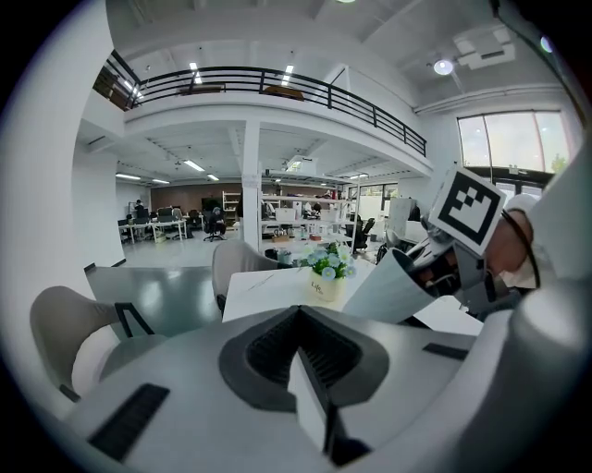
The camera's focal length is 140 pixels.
point (395, 166) z distance from camera = 3.69 metres
depth to point (367, 232) = 3.80 metres
point (358, 250)-point (327, 200) closer to camera = point (327, 200)
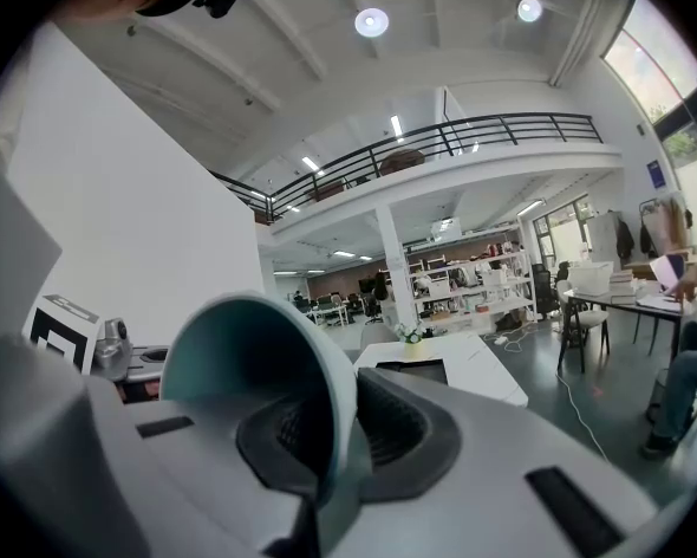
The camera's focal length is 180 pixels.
point (406, 179) z distance from camera = 2.47 metres
depth to point (382, 200) = 2.73 metres
point (506, 244)-point (206, 283) closer to camera = point (206, 283)
